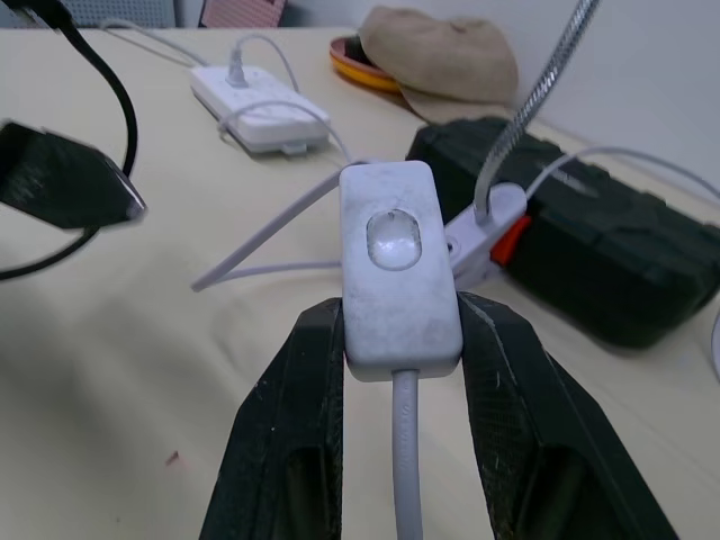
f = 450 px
Input: Compute the depth of the switch in camera coordinates. A rough figure will do.
Output: 0.10 m
